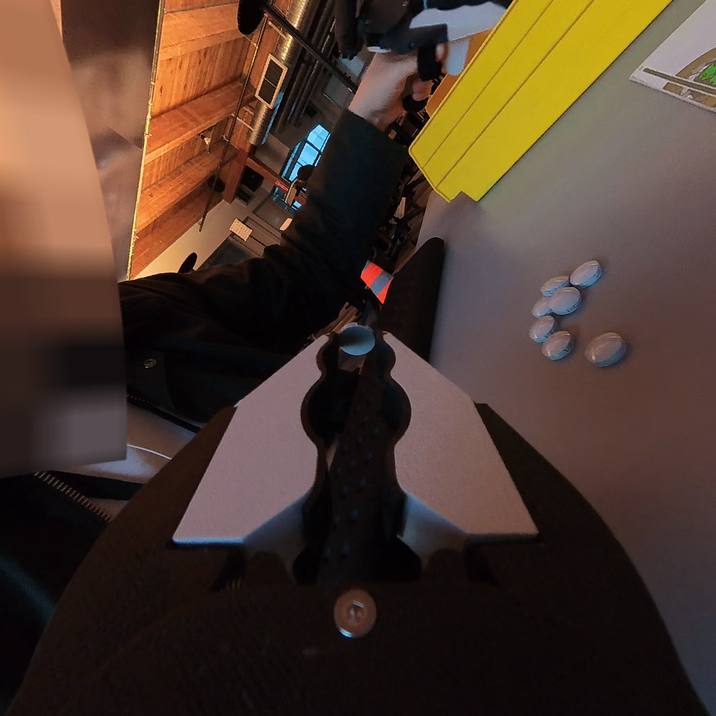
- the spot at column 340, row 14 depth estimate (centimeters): 39.3
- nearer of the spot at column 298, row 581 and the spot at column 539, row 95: spot at column 298, row 581
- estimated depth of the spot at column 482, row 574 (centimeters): 5.9
